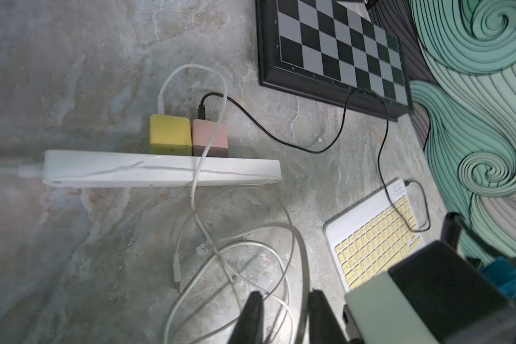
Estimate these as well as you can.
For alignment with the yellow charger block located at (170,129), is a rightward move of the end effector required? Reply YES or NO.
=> NO
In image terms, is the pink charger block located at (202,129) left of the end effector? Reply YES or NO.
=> YES
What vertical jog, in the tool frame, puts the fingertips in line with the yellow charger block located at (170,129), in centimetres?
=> You'd move 2.3 cm up.
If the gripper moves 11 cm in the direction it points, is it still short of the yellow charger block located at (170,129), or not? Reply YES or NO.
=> YES
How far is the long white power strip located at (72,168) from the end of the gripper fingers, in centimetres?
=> That's about 20.5 cm.
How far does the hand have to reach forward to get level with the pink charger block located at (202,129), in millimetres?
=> Around 193 mm forward.
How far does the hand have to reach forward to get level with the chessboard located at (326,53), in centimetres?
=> Roughly 35.9 cm ahead of the tips.
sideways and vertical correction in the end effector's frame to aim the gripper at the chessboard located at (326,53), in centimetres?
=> Move the gripper 7.2 cm right and 9.6 cm up.
